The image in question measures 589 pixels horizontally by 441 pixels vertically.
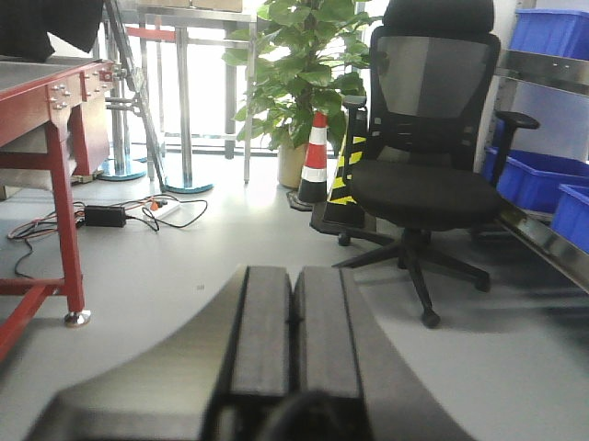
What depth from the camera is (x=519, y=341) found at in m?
1.499

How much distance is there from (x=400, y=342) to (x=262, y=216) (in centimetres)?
102.9

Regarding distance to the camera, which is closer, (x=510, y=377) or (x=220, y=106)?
(x=510, y=377)

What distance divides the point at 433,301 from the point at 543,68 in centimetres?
89.2

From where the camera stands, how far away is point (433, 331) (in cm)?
152.1

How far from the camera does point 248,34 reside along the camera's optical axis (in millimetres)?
2456

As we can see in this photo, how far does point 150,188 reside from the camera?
2.539m

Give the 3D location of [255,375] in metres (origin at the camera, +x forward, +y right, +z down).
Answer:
(0.078, -0.005, 0.030)

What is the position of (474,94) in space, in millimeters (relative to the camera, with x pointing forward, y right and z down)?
(1754, 727, -399)

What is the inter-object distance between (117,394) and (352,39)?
2543 millimetres

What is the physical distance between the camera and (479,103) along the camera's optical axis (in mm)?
1742

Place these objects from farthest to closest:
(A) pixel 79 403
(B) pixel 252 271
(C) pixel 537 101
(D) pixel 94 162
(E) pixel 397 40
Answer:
1. (C) pixel 537 101
2. (E) pixel 397 40
3. (D) pixel 94 162
4. (B) pixel 252 271
5. (A) pixel 79 403

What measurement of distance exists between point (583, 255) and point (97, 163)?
1.565 metres

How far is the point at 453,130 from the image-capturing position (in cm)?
177.1

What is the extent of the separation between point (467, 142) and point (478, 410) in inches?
38.20

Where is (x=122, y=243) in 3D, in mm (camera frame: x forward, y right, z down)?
(1969, -701, 196)

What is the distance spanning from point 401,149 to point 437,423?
1817mm

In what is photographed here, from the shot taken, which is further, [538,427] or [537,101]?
[537,101]

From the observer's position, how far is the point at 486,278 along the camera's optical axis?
1741 millimetres

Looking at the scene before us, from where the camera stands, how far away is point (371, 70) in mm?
1792

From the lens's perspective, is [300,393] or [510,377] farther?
[510,377]

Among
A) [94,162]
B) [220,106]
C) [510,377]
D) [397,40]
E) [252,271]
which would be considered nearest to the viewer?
[252,271]

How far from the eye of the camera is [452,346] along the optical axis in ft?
4.775
